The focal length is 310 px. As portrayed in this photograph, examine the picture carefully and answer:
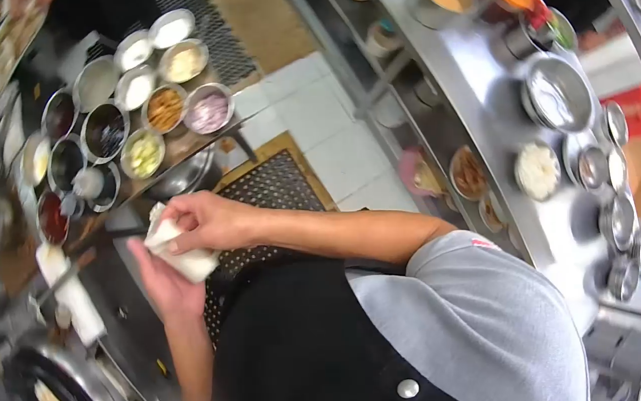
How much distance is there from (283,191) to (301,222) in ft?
3.881

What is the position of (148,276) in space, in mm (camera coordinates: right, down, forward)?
(-243, 107, 375)

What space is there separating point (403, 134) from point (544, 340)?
4.431 ft

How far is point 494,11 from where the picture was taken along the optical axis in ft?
2.467

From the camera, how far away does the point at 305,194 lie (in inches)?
61.00

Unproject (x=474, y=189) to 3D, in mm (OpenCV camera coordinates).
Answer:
(578, -38, 1067)

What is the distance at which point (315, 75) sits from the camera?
59.95 inches

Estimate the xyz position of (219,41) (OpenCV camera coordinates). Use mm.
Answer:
(-589, -866, 1502)

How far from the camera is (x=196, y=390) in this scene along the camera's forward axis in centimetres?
40.1

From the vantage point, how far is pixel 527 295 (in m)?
0.191

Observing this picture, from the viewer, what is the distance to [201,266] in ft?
1.334

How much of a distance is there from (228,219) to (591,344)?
8.276ft

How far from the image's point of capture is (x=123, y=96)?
666 millimetres

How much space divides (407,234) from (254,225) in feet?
0.645

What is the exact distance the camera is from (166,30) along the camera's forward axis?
0.716 m

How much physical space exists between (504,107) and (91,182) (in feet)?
3.587

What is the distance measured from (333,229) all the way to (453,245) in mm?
152

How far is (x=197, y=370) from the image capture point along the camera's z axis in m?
0.401
